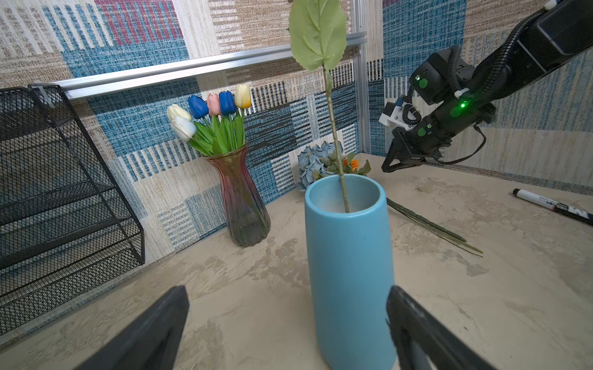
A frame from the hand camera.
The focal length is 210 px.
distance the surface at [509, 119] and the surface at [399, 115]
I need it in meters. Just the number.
0.295
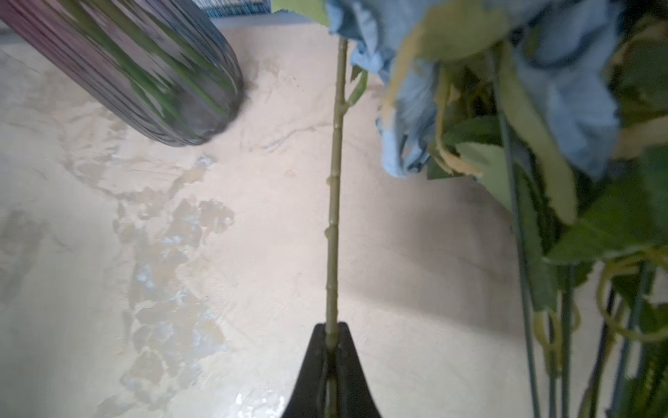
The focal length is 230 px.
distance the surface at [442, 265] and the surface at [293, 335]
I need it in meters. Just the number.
0.107
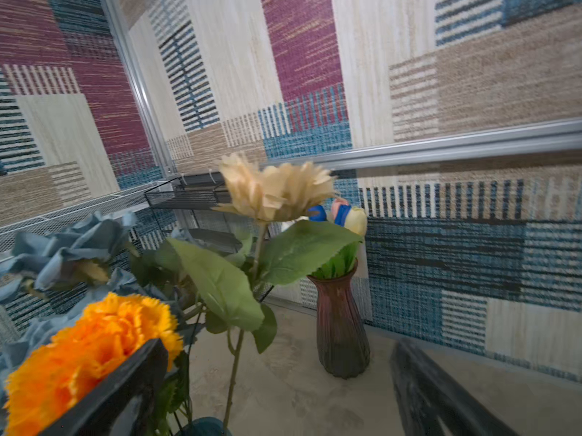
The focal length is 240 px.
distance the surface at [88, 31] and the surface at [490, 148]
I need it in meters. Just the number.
0.960
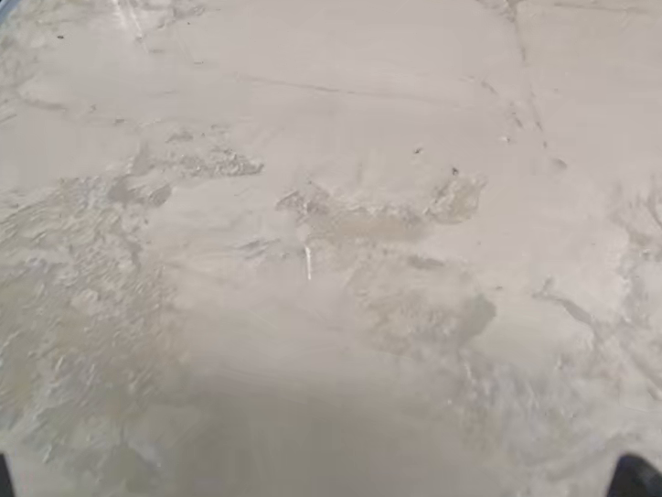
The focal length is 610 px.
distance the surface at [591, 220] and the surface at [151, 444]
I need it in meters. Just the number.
0.153
